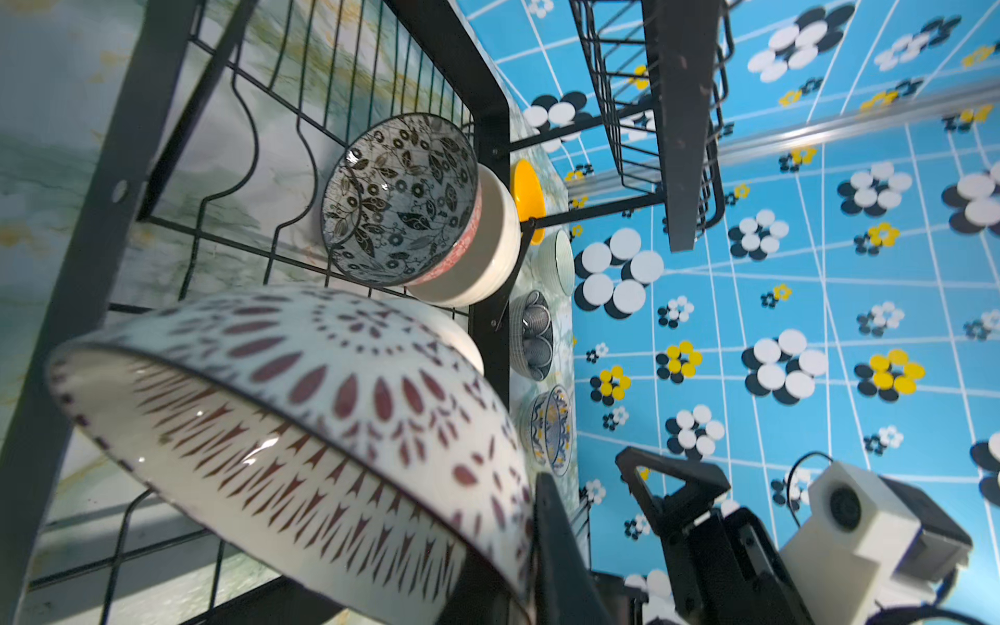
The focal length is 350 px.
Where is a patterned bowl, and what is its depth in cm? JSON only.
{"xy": [293, 411], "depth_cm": 4.9}
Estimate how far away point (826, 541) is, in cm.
18.9
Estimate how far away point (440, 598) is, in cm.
10.7
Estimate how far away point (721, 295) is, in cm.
77.3
